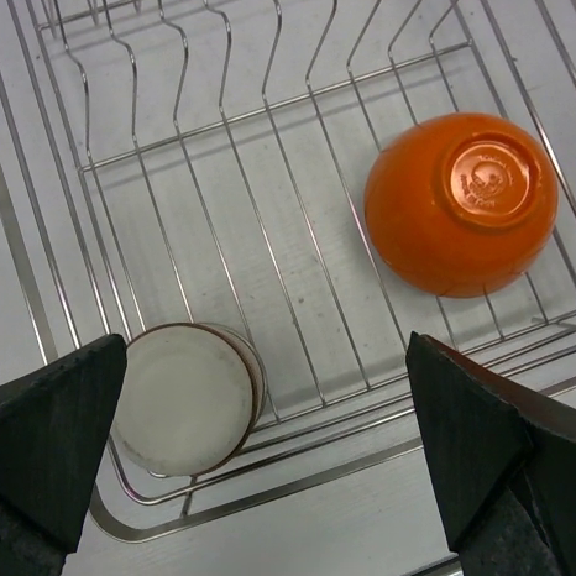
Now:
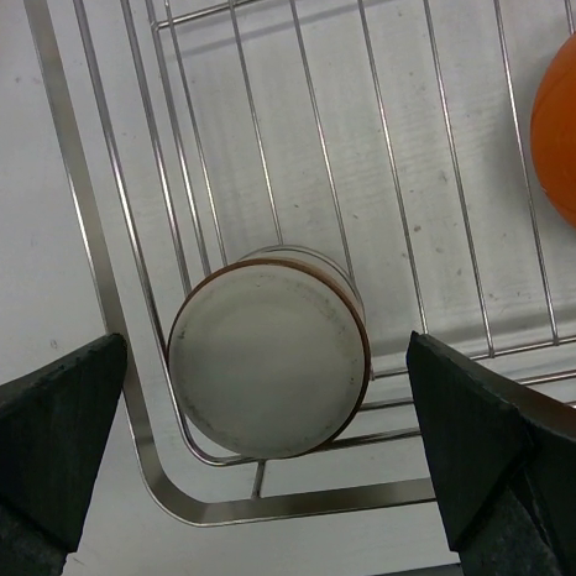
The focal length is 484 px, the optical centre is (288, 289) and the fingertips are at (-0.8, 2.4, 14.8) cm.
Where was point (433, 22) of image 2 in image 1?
[286, 152]
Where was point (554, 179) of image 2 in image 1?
[390, 252]
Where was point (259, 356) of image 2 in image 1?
[173, 393]
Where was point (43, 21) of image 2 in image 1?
[1, 176]
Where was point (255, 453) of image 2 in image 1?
[177, 473]
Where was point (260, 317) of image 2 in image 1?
[171, 364]
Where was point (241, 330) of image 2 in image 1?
[158, 376]
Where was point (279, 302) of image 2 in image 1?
[184, 351]
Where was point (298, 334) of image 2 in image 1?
[200, 373]
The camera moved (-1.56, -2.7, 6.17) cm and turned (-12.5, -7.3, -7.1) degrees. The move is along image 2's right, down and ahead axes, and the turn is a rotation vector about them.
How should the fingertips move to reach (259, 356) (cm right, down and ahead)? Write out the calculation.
In image 1: (173, 393)
Lens distortion: small
Without the rotation = (173, 393) rotated by (12.5, 7.3, 7.1) degrees = (233, 274)
Shift in y = 274 - 356 = -82 px
Pixels from centre = 274 - 289 = -15 px
Depth = (focal length * move down - pixels from centre * move ahead) / shift = (484 * (-2.7) - (-15) * 6.17) / (-82) = (-1306.8 - (-92.55)) / (-82) = -1214.25 / (-82) = 14.8 cm
Right of the camera = (x - centre x) * depth / focal length = (259 - 288) * 14.8 / 484 = -0.9 cm
Down from the camera = (y - centre y) * depth / focal length = (356 - 289) * 14.8 / 484 = 2.0 cm
From the fingertips = (right, down, depth) - fingertips = (-0.9, 2.0, 14.8) - (-0.8, 2.4, 14.8) = (-0.1, -0.4, 0.0) cm
Would the fingertips close on that exact spot? yes
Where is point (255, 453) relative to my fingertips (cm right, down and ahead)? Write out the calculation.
In image 1: (177, 473)
Lens distortion: small
Without the rotation = (177, 473) rotated by (12.5, 7.3, 7.1) degrees = (231, 347)
Shift in y = 347 - 453 = -106 px
Pixels from centre = 347 - 289 = 58 px
Depth = (focal length * move down - pixels from centre * move ahead) / shift = (484 * (-2.7) - 58 * 6.17) / (-106) = (-1306.8 - 357.86) / (-106) = -1664.66 / (-106) = 15.7 cm
Right of the camera = (x - centre x) * depth / focal length = (255 - 288) * 15.7 / 484 = -1.1 cm
Down from the camera = (y - centre y) * depth / focal length = (453 - 289) * 15.7 / 484 = 5.3 cm
From the fingertips = (right, down, depth) - fingertips = (-1.1, 5.3, 15.7) - (-0.8, 2.4, 14.8) = (-0.3, 2.9, 0.9) cm
Would the fingertips close on that exact spot? no
